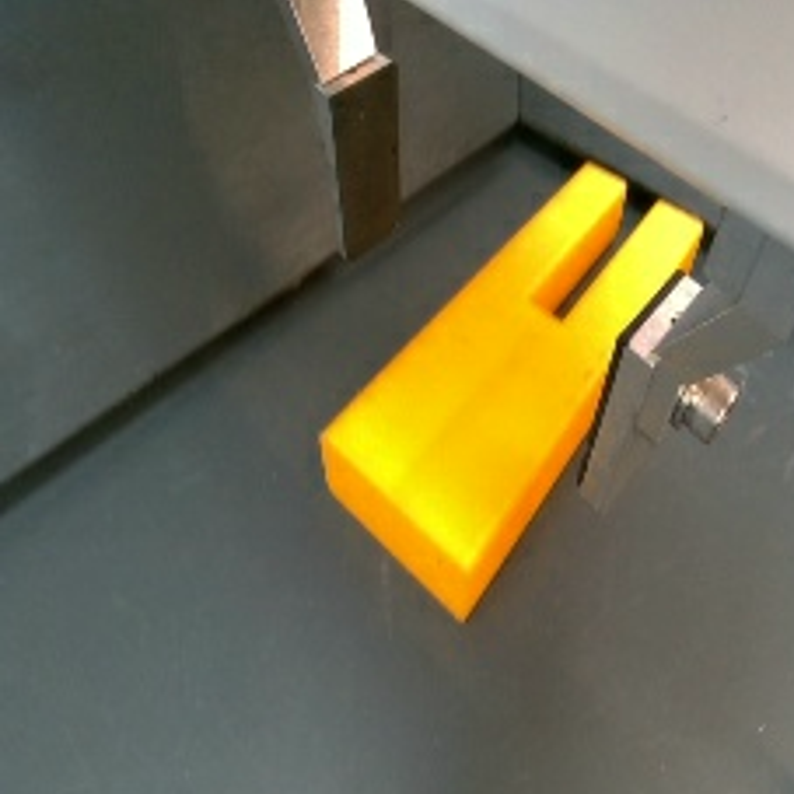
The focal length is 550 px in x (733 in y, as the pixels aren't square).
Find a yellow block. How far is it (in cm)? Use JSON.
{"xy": [449, 456], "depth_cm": 14.9}
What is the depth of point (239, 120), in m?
0.192
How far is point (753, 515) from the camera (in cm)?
16.6
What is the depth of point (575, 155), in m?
0.259
